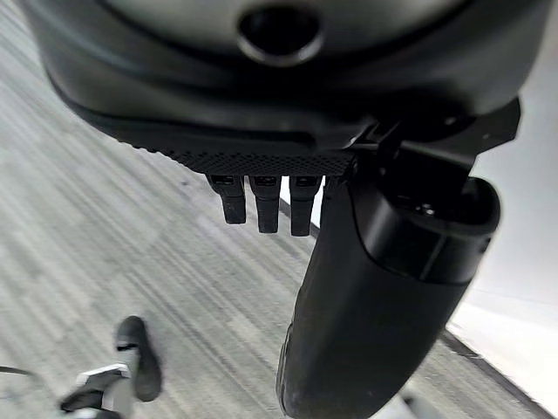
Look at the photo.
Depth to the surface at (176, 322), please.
58.2 cm
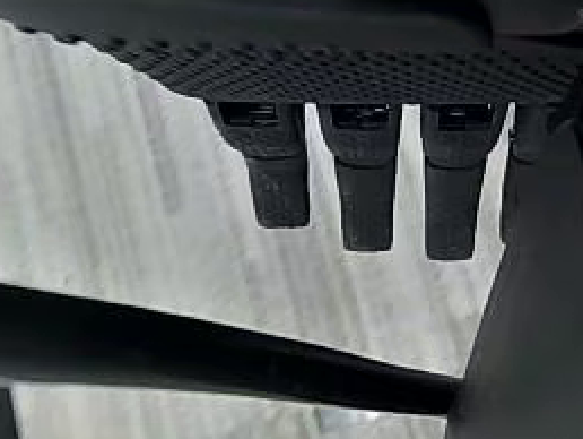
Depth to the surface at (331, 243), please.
56.9 cm
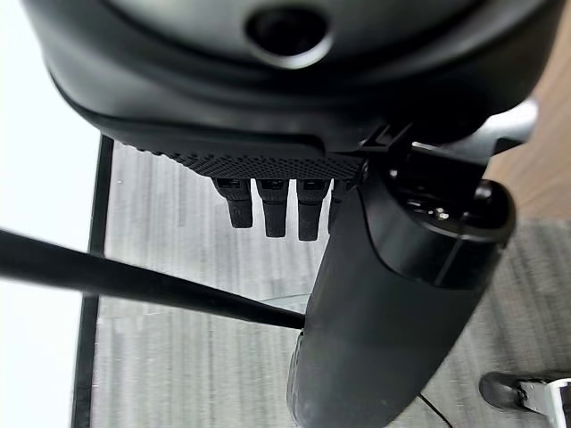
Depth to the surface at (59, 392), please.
56.6 cm
